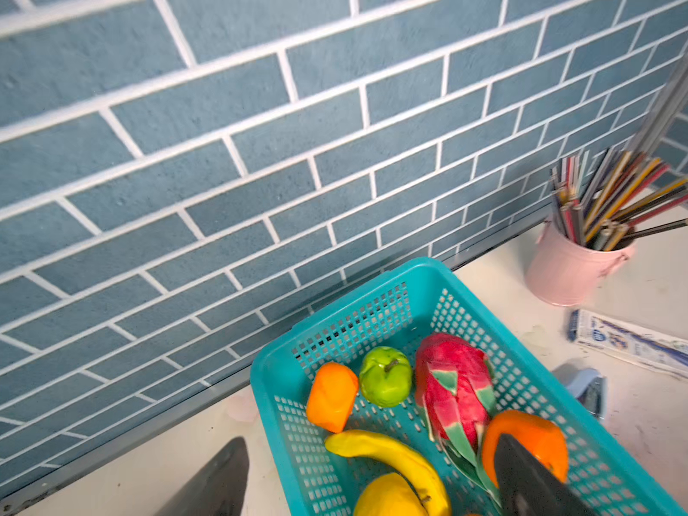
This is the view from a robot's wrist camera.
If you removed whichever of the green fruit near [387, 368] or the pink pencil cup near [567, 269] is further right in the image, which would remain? The green fruit
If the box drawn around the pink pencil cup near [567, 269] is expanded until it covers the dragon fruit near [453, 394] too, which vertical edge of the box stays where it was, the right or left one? Right
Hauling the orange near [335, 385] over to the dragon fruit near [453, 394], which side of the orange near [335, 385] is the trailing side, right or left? Left
